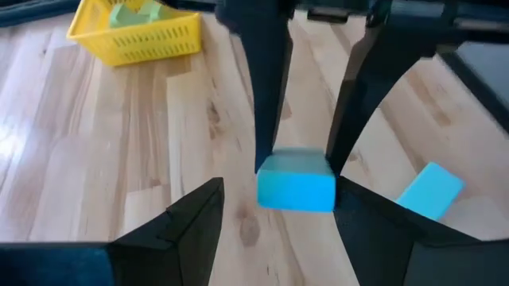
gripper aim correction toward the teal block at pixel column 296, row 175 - 0.5 centimetres to the right, 1.2 centimetres up.
